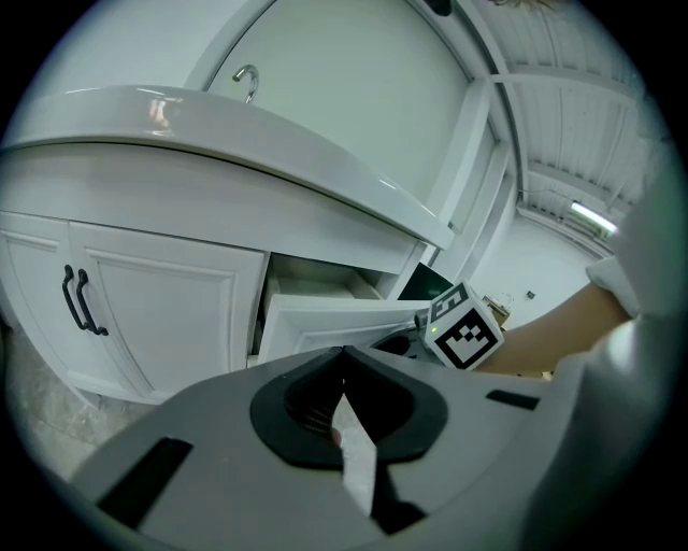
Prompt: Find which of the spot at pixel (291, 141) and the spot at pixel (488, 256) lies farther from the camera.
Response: Probably the spot at pixel (488, 256).

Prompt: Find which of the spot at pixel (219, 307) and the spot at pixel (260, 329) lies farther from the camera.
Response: Probably the spot at pixel (260, 329).

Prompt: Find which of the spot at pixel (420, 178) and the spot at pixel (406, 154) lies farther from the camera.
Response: Probably the spot at pixel (420, 178).

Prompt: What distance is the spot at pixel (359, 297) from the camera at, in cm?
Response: The spot at pixel (359, 297) sits about 41.6 cm away.

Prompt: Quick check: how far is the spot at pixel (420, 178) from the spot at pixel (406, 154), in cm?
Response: 22.5 cm

